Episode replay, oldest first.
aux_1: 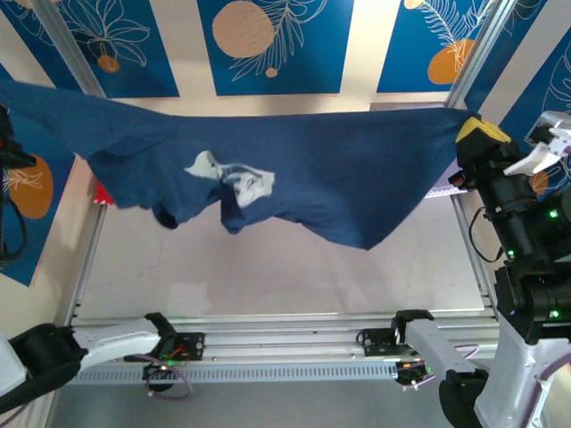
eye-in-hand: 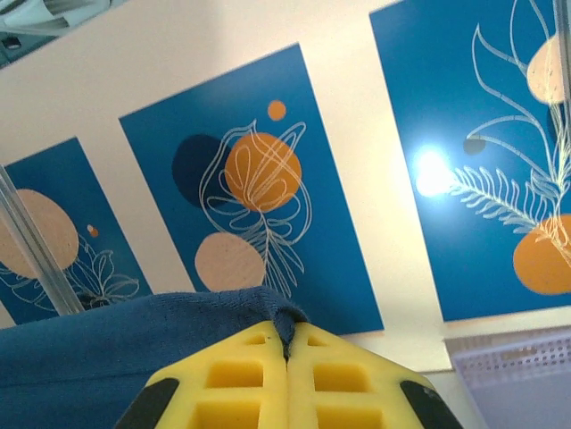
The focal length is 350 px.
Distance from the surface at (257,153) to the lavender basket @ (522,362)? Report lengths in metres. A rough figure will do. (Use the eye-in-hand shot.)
About 0.67 m

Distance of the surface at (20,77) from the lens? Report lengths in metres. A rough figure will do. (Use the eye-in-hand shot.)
About 0.76 m

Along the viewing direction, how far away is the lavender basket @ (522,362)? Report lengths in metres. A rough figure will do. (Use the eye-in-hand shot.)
About 0.69 m

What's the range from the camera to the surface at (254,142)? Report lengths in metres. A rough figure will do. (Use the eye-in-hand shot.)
About 0.69 m

